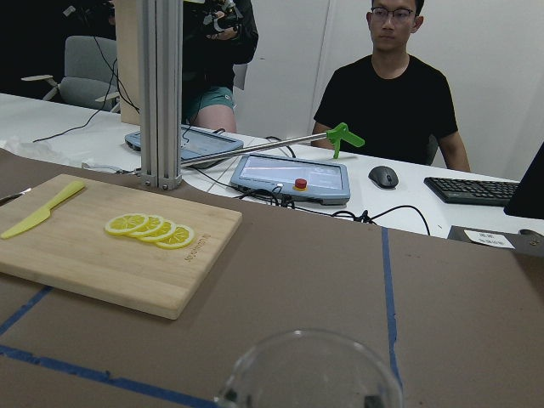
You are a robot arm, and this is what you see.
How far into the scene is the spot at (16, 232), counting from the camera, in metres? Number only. 0.509
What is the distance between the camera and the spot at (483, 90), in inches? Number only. 91.4
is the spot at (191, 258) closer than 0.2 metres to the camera no
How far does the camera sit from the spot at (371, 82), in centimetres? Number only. 153.7
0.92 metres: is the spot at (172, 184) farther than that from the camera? no
